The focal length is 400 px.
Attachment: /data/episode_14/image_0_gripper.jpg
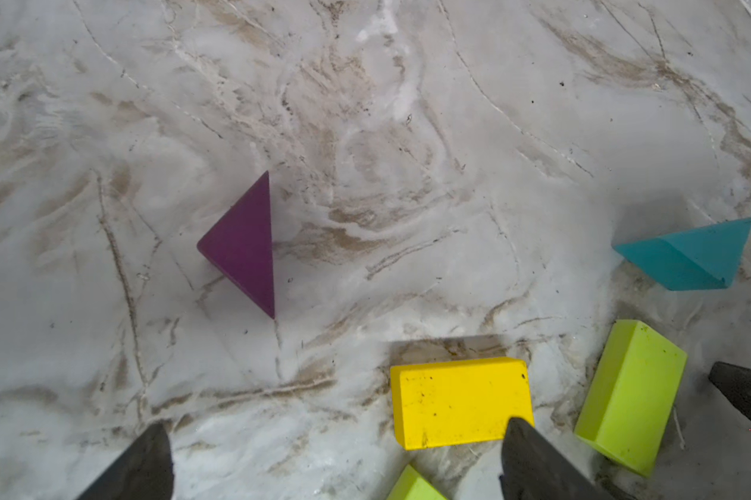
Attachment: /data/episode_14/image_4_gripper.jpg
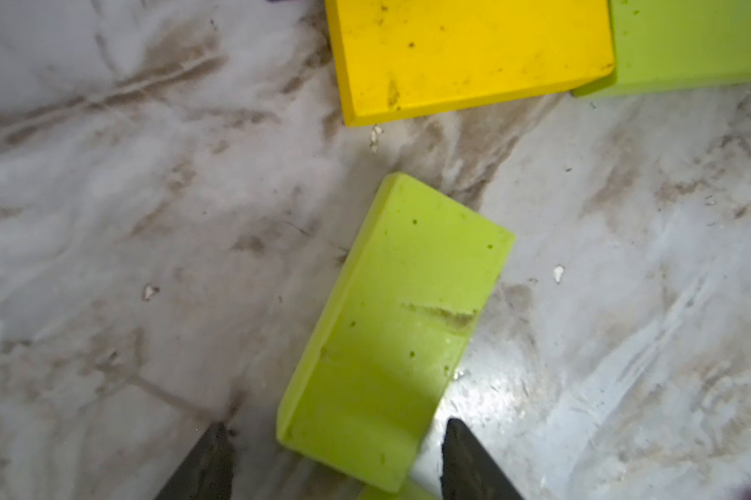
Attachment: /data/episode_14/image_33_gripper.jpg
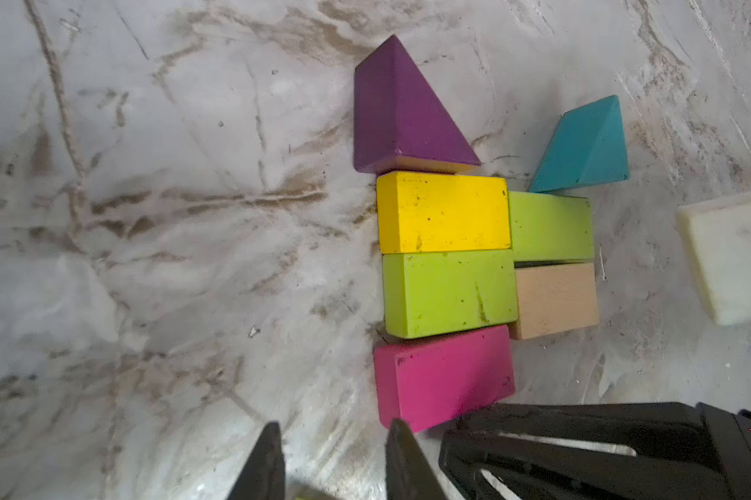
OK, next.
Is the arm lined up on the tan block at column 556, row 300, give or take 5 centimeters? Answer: nope
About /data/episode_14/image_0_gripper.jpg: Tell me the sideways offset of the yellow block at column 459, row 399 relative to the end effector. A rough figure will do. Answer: Maybe 5 centimeters to the right.
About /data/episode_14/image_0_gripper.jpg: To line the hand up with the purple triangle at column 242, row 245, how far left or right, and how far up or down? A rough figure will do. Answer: You'd go 4 centimeters to the left and 1 centimeter up.
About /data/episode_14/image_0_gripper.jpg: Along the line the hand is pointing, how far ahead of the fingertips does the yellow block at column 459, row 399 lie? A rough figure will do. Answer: Approx. 6 centimeters.
